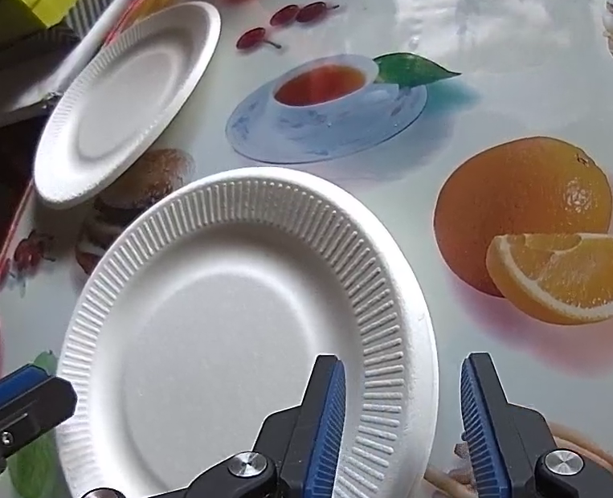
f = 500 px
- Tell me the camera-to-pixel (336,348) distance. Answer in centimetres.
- Approximately 17.2 cm.
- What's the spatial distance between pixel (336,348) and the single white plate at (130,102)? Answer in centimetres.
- Approximately 23.9 cm.
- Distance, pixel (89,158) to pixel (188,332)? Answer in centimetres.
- Approximately 17.1 cm.
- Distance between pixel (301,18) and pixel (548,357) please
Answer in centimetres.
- Approximately 23.4 cm.
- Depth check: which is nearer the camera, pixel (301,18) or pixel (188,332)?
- Pixel (188,332).
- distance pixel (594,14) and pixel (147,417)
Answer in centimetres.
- Approximately 27.2 cm.
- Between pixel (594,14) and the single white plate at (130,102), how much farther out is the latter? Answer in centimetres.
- Approximately 13.9 cm.
